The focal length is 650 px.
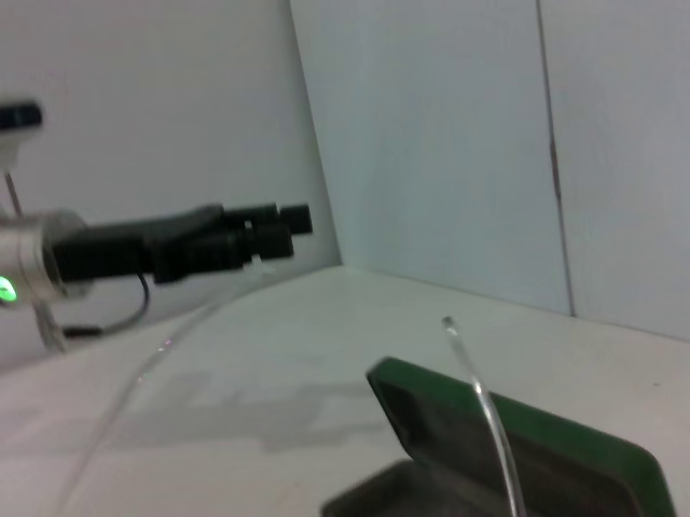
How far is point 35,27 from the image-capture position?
2.267ft

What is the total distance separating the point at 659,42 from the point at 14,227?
436 millimetres

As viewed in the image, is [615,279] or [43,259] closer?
[43,259]

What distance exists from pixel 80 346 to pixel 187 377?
0.233m

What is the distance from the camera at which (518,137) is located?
0.577 metres

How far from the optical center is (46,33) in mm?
699

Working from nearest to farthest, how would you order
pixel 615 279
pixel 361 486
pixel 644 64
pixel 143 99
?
pixel 361 486 < pixel 644 64 < pixel 615 279 < pixel 143 99

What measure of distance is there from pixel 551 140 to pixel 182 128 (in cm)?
45.1

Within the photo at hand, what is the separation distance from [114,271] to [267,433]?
172 mm

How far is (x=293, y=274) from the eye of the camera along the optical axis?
0.915 meters

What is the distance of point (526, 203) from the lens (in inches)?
23.38

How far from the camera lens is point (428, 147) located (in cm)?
68.4

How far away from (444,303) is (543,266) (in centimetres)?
13.4

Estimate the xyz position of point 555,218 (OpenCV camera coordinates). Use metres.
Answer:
(0.177, -0.037, 0.571)

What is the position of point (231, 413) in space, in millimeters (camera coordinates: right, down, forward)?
(-99, 125, 533)

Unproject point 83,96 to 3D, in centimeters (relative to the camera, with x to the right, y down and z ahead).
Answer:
(-29.8, -18.1, 73.0)

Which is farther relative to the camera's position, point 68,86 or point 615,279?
point 68,86

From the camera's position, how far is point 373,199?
0.807 meters

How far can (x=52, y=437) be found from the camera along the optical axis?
548 millimetres

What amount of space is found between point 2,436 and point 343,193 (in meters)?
0.479

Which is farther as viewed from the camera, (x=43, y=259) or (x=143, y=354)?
(x=143, y=354)

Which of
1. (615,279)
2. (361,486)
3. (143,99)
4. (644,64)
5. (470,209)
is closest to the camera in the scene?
(361,486)

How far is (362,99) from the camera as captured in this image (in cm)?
75.8
